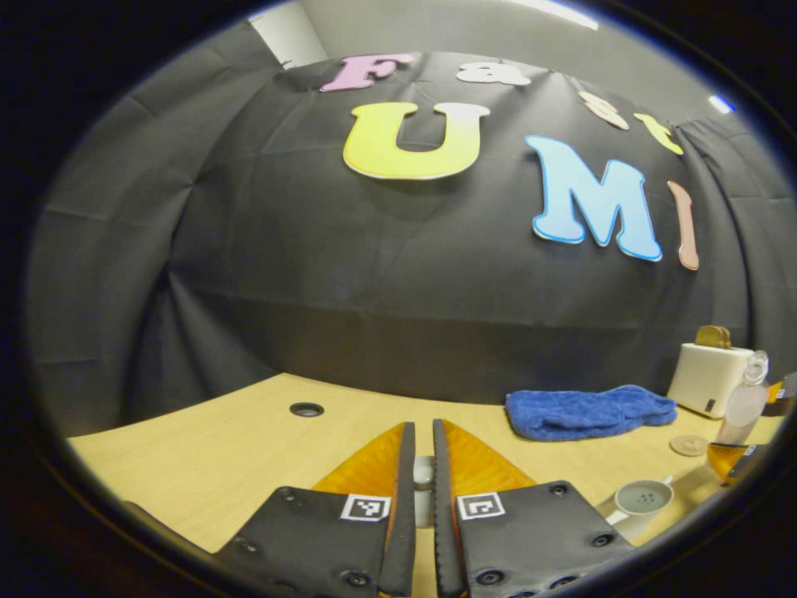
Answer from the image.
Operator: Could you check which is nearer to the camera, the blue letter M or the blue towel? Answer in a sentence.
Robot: Of the blue letter M and the blue towel, the lower depth value goes to the blue towel.
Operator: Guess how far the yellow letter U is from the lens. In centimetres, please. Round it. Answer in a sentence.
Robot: The yellow letter U lies at roughly 49 centimetres from the camera.
